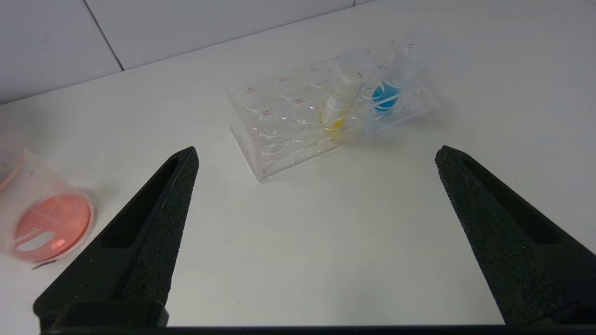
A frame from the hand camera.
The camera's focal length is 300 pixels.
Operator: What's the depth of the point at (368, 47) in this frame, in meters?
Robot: 0.472 m
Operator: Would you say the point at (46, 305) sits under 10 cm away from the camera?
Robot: Yes
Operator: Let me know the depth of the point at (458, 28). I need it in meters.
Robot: 0.505 m
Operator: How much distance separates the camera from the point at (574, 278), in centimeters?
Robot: 6.4 cm
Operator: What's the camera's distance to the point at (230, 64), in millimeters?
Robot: 443 mm
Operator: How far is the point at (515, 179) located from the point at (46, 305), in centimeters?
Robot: 41.5 cm
